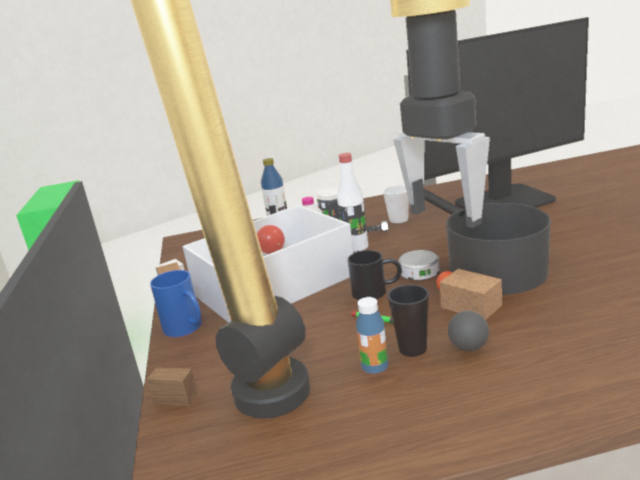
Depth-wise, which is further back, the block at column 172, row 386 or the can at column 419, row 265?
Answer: can
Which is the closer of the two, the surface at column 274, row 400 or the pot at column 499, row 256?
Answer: surface at column 274, row 400
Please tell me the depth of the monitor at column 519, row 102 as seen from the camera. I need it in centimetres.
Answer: 150.0
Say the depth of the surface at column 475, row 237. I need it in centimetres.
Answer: 130.4
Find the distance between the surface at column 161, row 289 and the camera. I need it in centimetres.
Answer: 112.6
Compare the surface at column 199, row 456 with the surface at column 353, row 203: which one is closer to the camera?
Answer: surface at column 199, row 456
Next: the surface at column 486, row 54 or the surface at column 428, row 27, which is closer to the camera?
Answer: surface at column 428, row 27
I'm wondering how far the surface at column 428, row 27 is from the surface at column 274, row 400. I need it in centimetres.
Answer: 57.9
